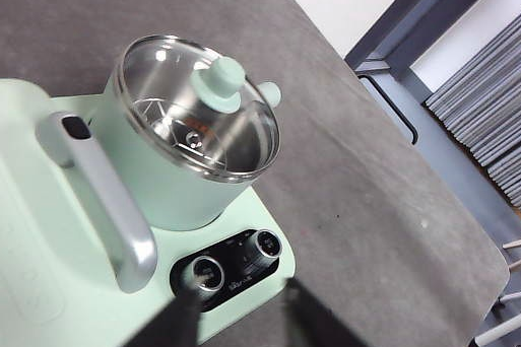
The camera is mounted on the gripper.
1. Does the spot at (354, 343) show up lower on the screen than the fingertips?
Yes
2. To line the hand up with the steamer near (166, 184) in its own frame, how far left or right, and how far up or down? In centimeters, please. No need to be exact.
Left 6 centimeters / down 6 centimeters
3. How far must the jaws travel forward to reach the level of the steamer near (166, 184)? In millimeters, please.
238 millimeters
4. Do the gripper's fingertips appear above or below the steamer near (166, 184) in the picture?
Below
